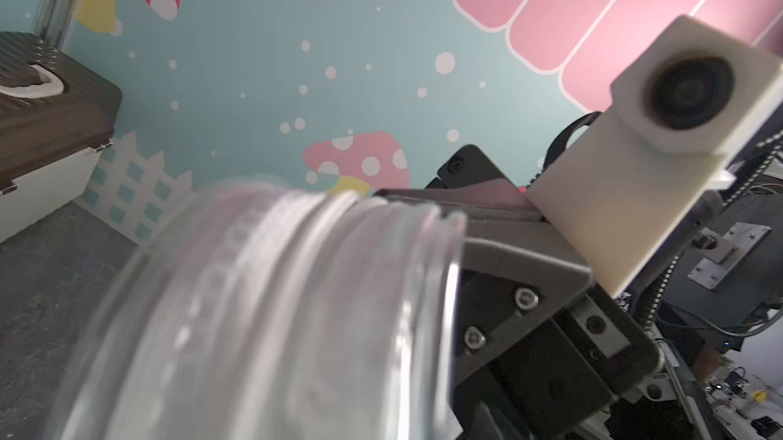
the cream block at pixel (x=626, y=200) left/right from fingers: Right 10 centimetres
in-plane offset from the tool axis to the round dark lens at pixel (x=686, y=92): Right 10 centimetres; up 7 centimetres
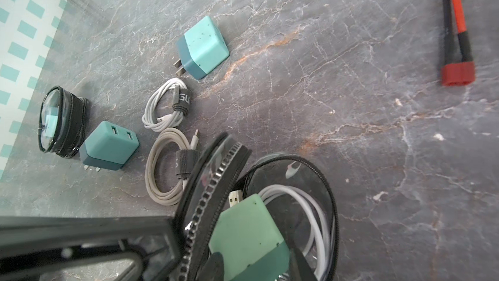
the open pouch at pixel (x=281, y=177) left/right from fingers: Right 2 centimetres
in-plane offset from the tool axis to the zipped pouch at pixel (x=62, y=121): Left 28 centimetres; up 0 centimetres
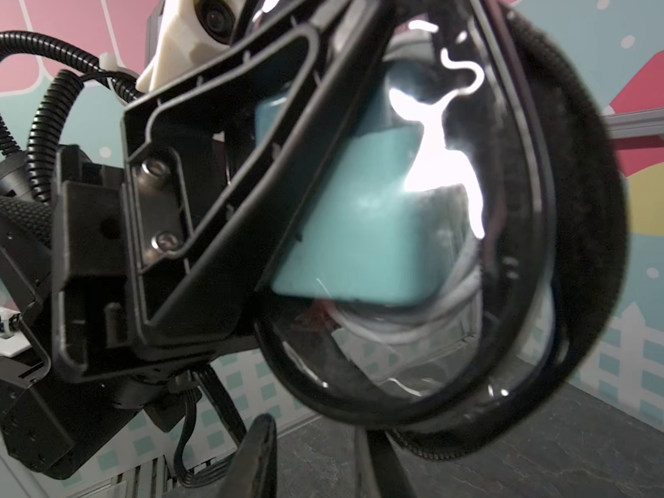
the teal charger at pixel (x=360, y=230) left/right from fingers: Right 1 centimetre
